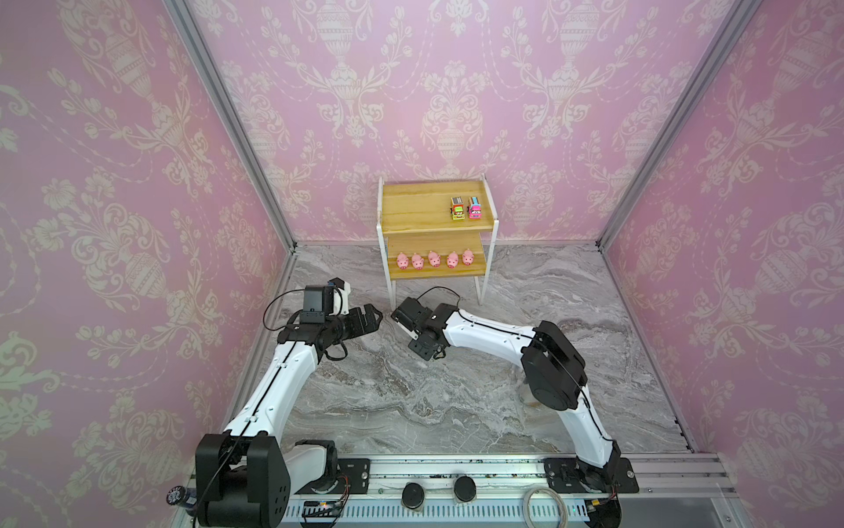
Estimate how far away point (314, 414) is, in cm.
84.8
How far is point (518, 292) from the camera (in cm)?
110.0
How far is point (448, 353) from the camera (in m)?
0.954
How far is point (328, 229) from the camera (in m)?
1.226
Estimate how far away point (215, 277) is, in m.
0.846
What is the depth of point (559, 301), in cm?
107.4
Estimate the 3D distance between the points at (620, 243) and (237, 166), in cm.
128.7
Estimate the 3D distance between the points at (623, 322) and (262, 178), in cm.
122.4
